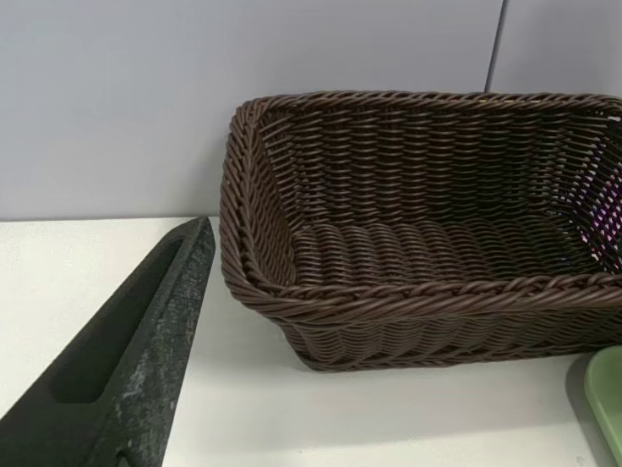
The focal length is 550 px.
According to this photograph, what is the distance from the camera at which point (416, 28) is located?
369 millimetres

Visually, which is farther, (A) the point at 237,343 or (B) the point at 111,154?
(B) the point at 111,154

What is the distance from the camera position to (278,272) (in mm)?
346

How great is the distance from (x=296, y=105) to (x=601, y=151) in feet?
0.778

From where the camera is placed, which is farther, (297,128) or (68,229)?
(68,229)

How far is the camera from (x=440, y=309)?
0.823 ft

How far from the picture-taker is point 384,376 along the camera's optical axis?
335 mm

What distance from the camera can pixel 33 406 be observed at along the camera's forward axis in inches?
2.92

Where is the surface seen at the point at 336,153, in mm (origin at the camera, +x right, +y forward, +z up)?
(20, 406, 59)

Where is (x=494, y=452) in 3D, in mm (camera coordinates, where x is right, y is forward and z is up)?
(103, 293, -123)

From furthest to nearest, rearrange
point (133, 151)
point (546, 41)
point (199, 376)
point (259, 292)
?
point (133, 151) → point (546, 41) → point (199, 376) → point (259, 292)

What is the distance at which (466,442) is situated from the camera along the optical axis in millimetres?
299

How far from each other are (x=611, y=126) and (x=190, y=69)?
1.019 feet

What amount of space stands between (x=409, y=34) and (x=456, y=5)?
0.119 ft

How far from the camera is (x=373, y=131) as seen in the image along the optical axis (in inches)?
15.60

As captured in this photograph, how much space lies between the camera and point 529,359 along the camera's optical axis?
0.339 metres

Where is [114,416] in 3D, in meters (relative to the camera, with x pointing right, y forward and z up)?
(-0.025, 0.073, -0.024)

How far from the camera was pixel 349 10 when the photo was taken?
36.2 centimetres

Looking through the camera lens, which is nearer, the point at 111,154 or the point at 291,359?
the point at 291,359

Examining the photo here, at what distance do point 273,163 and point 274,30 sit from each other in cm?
8.9

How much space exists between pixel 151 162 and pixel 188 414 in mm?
200

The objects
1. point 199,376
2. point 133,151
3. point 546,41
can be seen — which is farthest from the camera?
point 133,151

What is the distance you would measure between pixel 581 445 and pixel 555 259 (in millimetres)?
149
